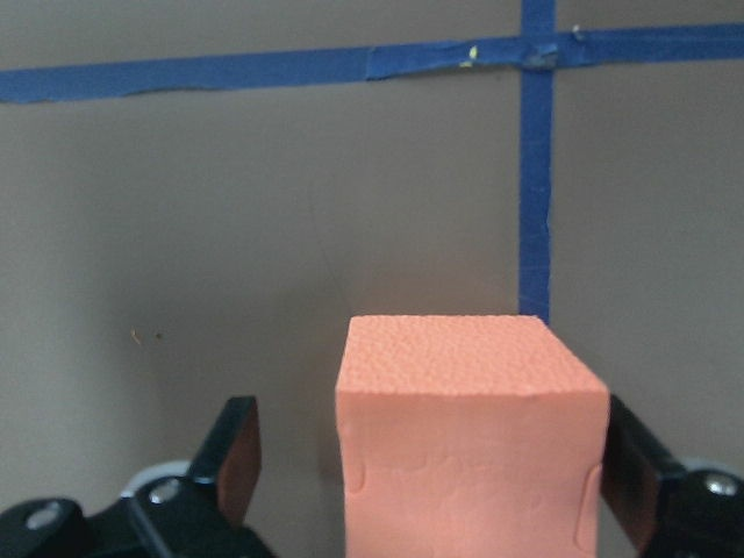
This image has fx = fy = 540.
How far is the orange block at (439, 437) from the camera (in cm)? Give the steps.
Actual size ≈ 5.7 cm
Opposite edges: (340, 437), (603, 437)
Size in the image = 603 - 340 = 263 px
Distance = focal length · actual size / size in the image = 540 · 5.7 / 263 = 11.7 cm
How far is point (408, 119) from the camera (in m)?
0.163
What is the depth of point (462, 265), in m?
0.172
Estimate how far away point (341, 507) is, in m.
0.189
